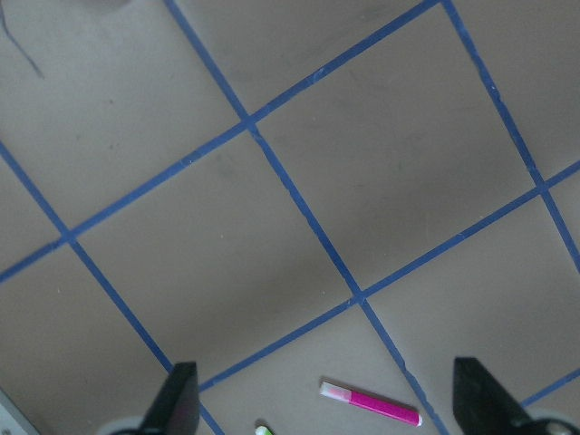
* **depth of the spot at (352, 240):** 48 cm.
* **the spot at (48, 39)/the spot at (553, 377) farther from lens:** The spot at (553, 377).
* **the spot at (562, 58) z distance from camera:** 45 cm.
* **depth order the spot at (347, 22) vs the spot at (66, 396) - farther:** The spot at (66, 396).
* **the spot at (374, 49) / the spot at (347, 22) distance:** 4 cm.
